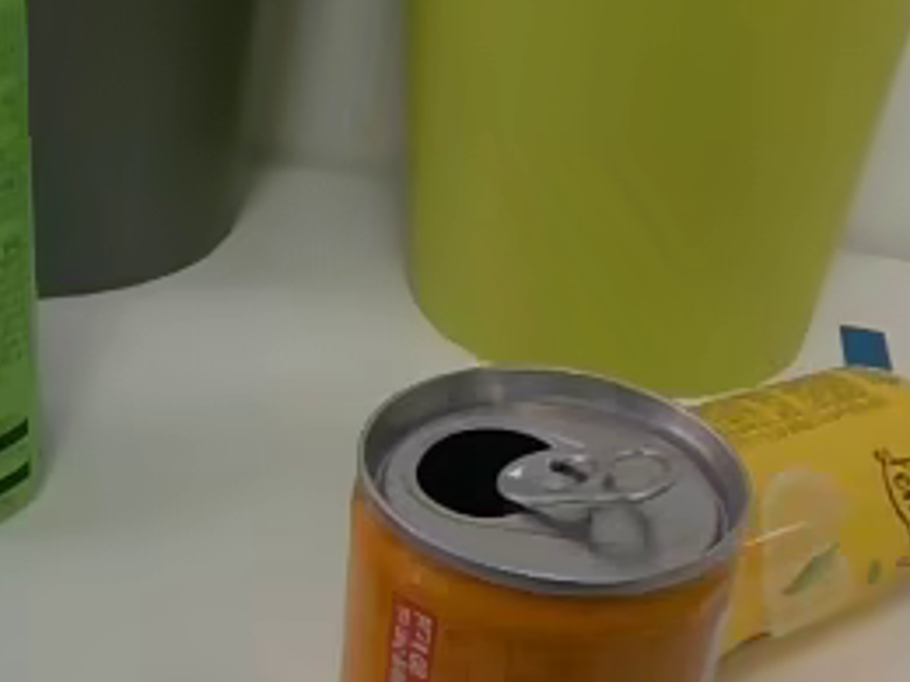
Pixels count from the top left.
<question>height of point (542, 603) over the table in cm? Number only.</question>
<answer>13.0</answer>
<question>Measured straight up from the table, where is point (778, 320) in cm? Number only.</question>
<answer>2.4</answer>
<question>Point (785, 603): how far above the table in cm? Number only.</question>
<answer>3.2</answer>
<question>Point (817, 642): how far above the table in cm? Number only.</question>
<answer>0.0</answer>
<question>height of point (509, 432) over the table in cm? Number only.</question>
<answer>13.2</answer>
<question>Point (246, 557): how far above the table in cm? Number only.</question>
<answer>0.0</answer>
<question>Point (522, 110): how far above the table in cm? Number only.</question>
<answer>9.6</answer>
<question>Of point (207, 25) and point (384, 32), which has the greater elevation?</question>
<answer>point (207, 25)</answer>
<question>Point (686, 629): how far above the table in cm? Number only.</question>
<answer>12.4</answer>
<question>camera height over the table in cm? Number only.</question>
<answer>23.0</answer>
